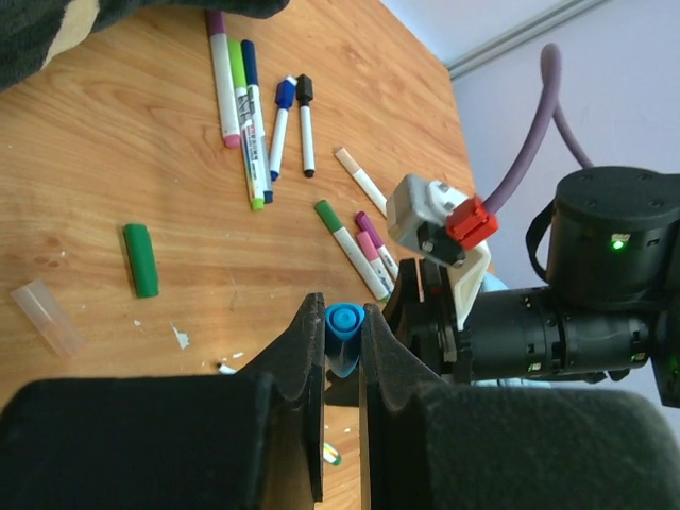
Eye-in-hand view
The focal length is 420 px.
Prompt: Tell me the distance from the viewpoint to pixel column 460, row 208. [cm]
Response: It's about 20.3 cm away.

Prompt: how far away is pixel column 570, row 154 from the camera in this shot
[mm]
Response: Close to 742 mm.

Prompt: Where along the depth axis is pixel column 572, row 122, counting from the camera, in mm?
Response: Roughly 743 mm from the viewpoint.

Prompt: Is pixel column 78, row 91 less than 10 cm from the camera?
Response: No.

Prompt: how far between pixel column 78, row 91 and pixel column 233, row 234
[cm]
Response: Approximately 12.3 cm.

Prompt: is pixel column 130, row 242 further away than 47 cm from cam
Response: No.

